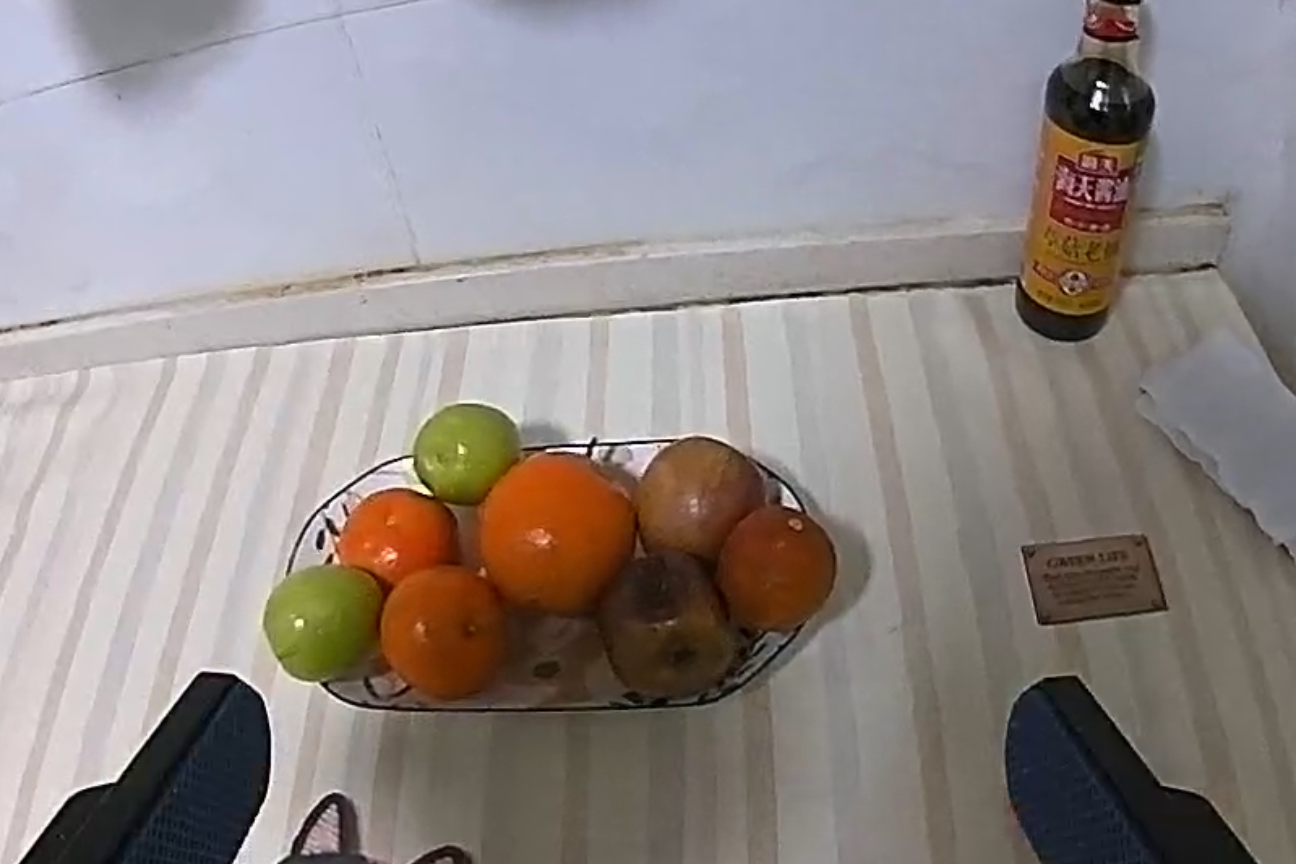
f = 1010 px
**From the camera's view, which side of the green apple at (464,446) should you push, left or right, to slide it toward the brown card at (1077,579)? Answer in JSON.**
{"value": "left"}

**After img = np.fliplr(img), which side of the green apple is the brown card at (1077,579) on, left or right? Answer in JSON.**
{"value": "left"}

